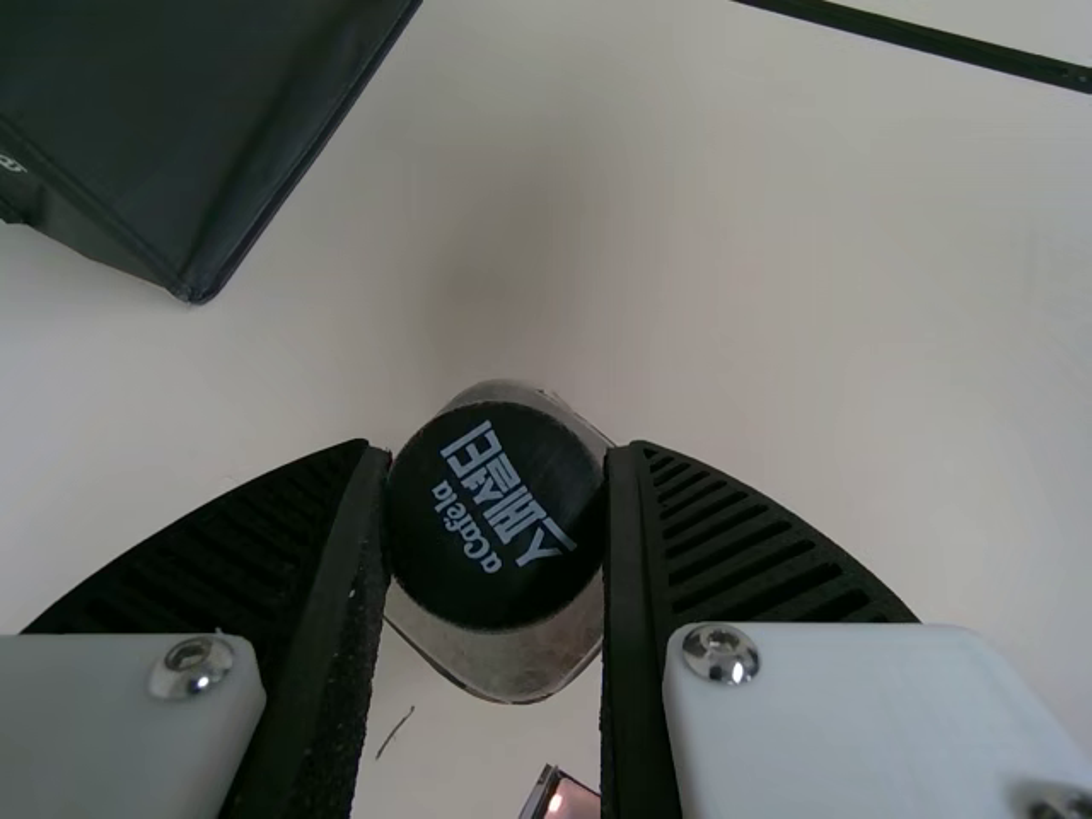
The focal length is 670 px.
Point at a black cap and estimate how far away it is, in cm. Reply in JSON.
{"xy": [495, 499], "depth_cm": 11.4}
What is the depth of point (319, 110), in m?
0.34
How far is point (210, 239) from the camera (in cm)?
31.4
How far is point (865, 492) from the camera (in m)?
0.27
